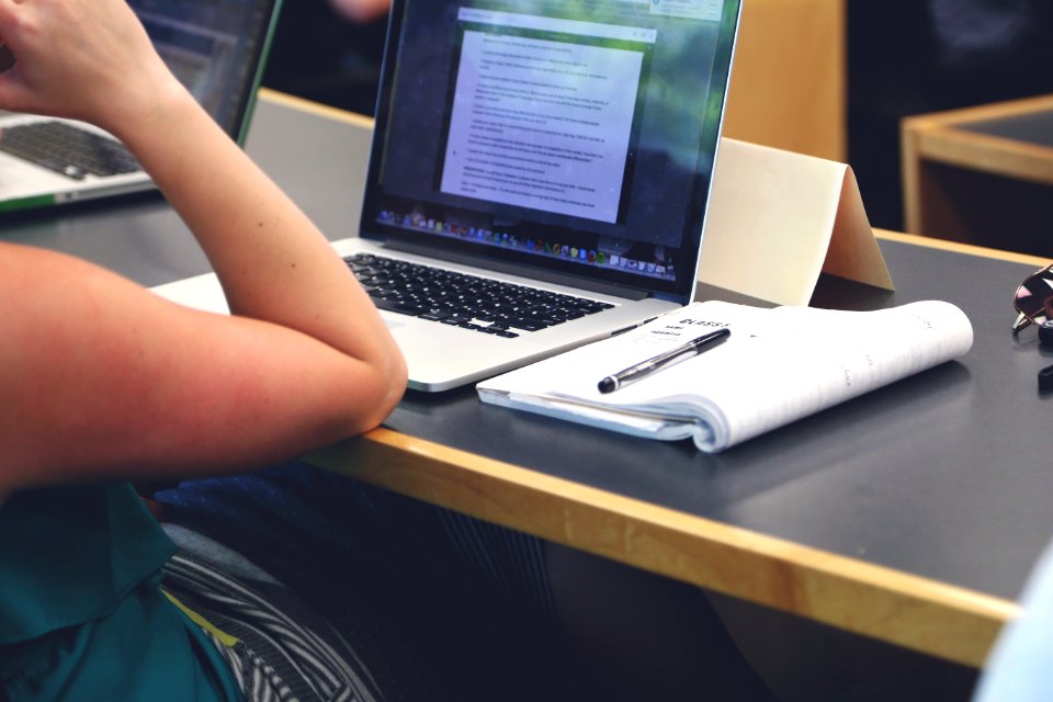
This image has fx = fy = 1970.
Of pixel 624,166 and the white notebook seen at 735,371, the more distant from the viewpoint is pixel 624,166.
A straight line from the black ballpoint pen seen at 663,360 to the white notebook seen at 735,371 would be 5.9 centimeters long.
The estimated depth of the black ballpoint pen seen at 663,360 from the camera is 112.7 centimeters.
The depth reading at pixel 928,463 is 104.7 centimeters.
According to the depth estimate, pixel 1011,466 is 104.1 centimeters from the camera.
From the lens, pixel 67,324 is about 96.0 centimeters away.
